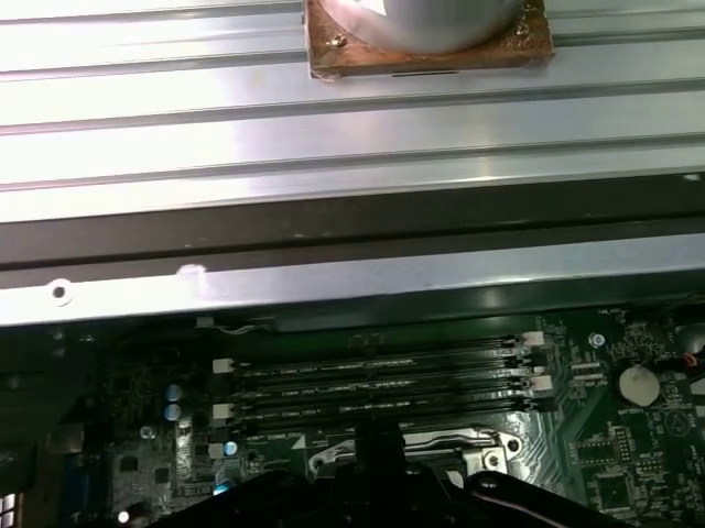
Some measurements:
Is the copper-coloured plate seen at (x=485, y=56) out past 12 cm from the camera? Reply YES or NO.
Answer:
YES
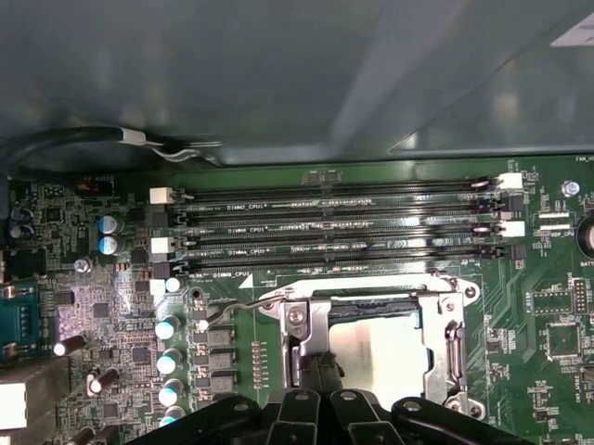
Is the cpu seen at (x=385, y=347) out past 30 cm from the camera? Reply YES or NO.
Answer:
NO
